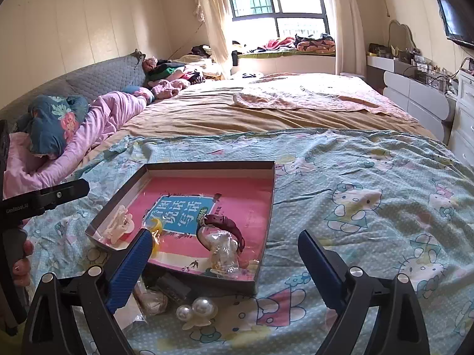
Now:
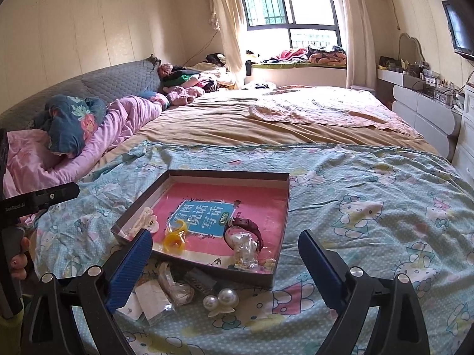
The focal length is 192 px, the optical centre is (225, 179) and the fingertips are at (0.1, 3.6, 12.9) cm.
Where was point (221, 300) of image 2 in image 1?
[196, 311]
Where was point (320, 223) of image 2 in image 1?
[311, 216]
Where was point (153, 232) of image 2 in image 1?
[128, 232]
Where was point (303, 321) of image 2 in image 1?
[292, 334]
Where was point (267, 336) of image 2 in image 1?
[251, 352]
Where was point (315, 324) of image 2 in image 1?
[306, 337]
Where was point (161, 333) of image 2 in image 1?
[135, 345]
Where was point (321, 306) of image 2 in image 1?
[315, 317]
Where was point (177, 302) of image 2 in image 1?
[150, 312]
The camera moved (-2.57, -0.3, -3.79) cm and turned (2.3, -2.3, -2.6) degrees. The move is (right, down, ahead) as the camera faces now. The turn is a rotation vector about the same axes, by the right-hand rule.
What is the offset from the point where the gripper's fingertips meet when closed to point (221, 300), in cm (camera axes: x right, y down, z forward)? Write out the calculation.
In image 1: (196, 311)
Lens distortion: too large to triangulate
Depth ≈ 19.6 cm
Right of the camera ≈ -0.4 cm
Down from the camera ≈ 14.5 cm
Offset = (right, down, depth) − fingertips = (-0.4, 14.5, 19.6) − (0.1, 3.6, 12.9) = (-0.5, 10.9, 6.7) cm
Is that point where the fingertips would close? no
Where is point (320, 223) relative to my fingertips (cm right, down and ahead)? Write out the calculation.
In image 1: (311, 216)
Lens distortion: too large to triangulate
Depth ≈ 28.2 cm
Right of the camera ≈ 15.7 cm
Down from the camera ≈ 7.2 cm
Offset = (right, down, depth) − fingertips = (15.7, 7.2, 28.2) − (0.1, 3.6, 12.9) = (15.6, 3.6, 15.3) cm
Is that point where the fingertips would close? no
